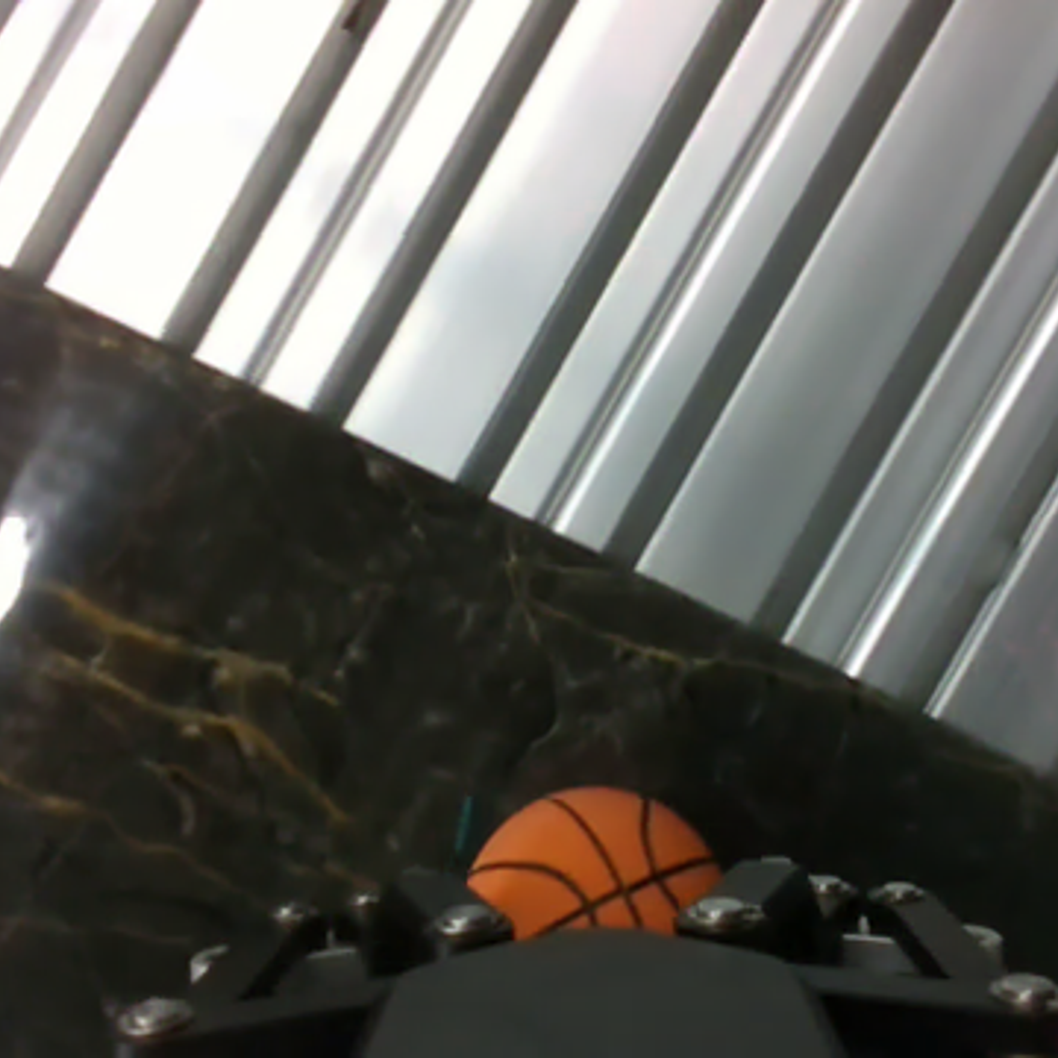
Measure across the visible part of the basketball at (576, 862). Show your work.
Real size ≈ 5.0 cm
Opposite edges: (473, 867), (708, 857)
Size in pixels = √((708 − 473)² + (867 − 857)²) = 235 px
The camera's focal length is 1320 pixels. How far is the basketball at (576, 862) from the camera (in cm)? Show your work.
Depth = focal length × real size / size in pixels = 1320 × 5.0 / 235 = 28.1 cm
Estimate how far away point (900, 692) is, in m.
0.323
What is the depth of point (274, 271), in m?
0.324
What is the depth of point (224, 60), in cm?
32.5
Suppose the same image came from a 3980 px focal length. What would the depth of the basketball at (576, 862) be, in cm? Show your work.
Depth = focal length × real size / size in pixels = 3980 × 5.0 / 235 = 84.7 cm
